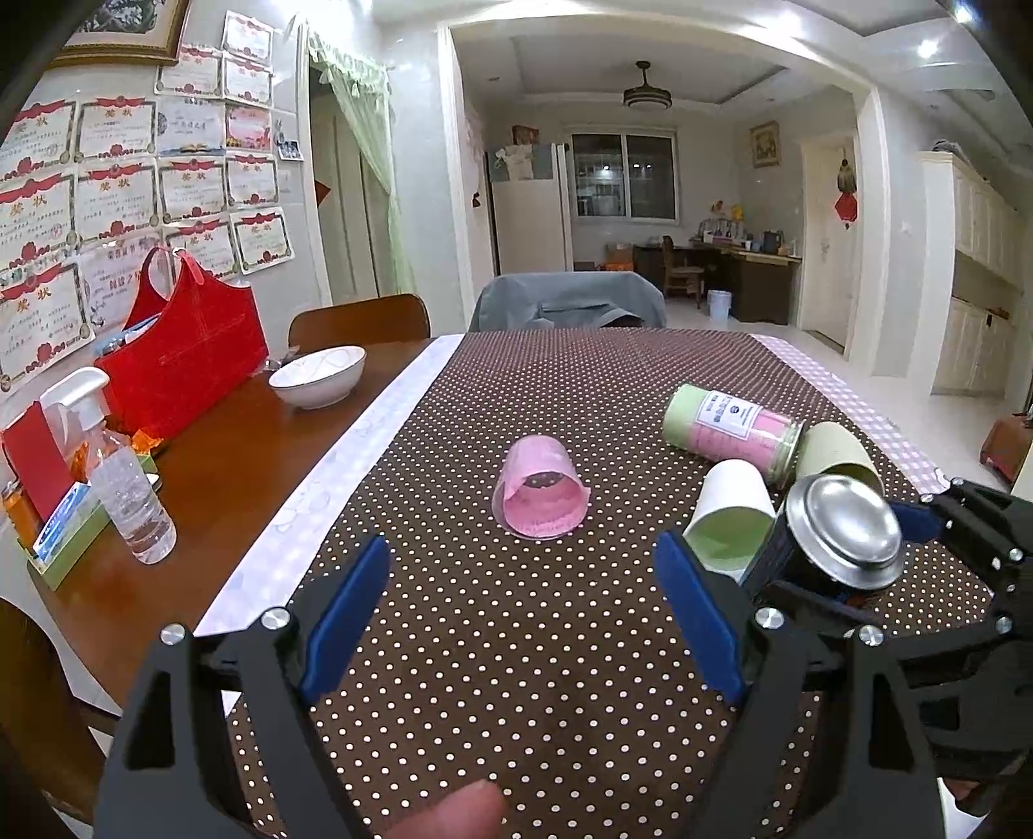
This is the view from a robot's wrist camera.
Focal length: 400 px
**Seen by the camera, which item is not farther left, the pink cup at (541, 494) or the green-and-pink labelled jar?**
the green-and-pink labelled jar

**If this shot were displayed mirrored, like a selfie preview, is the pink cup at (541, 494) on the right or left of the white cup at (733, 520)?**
right

